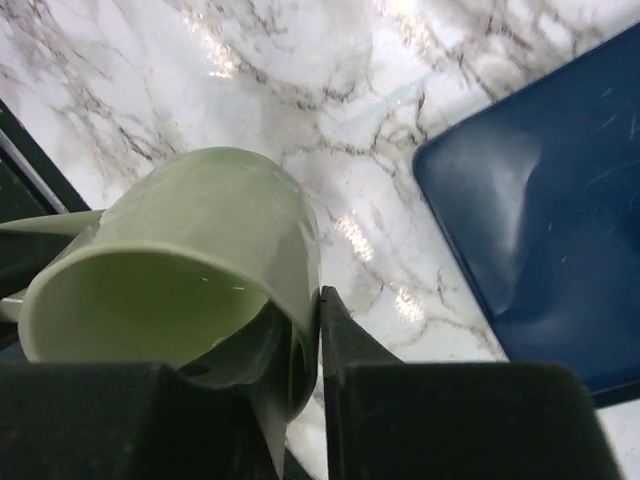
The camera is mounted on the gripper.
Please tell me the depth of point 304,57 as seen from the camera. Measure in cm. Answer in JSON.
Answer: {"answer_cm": 23.3}
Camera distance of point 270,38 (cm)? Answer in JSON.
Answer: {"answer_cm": 23.3}
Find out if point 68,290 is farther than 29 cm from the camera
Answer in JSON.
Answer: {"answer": false}
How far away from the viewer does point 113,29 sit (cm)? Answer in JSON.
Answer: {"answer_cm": 25.0}
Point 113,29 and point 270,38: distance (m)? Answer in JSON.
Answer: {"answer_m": 0.106}
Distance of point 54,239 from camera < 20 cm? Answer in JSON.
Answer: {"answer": true}
